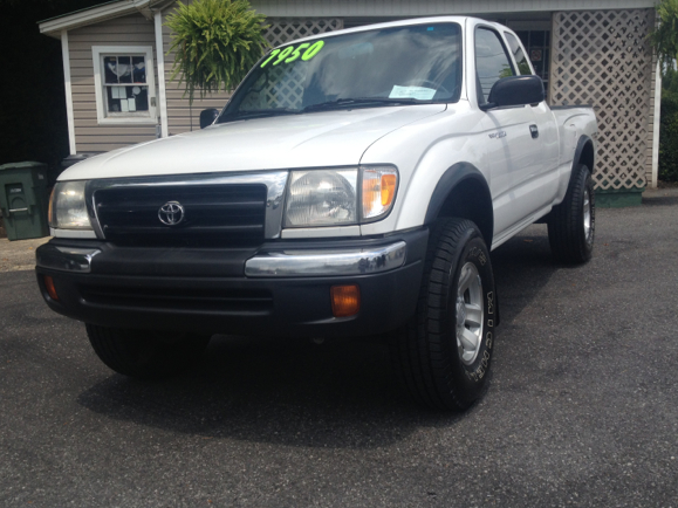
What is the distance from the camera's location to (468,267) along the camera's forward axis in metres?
3.22

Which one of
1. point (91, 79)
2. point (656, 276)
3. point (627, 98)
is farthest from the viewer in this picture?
point (91, 79)

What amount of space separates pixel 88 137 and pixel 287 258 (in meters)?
11.6

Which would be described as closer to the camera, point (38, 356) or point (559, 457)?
point (559, 457)

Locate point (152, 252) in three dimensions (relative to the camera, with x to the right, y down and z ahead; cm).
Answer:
(-73, -1, 281)

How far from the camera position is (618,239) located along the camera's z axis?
7252mm

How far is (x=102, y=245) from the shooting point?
2.95 metres

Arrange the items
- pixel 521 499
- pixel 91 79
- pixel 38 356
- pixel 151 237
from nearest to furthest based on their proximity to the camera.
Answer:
pixel 521 499, pixel 151 237, pixel 38 356, pixel 91 79

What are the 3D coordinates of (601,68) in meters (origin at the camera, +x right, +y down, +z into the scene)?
(3.78, -2.67, 10.34)

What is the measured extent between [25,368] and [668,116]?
11806 millimetres

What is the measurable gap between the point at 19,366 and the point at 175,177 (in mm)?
1957

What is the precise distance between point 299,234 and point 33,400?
1.82 metres

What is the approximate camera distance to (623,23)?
10124 mm

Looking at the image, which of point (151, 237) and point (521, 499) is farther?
point (151, 237)

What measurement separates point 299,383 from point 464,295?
947 mm

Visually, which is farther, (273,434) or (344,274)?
(273,434)

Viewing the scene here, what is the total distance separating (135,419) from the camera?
3.23 m

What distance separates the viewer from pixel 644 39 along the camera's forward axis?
10082mm

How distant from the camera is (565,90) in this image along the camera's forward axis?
1050 cm

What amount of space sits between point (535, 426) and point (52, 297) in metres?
2.12

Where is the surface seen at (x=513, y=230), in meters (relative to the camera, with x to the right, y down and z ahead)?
(1.07, -0.15, 4.39)

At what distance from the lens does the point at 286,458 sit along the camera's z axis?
110 inches

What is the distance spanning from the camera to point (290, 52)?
4.44 metres
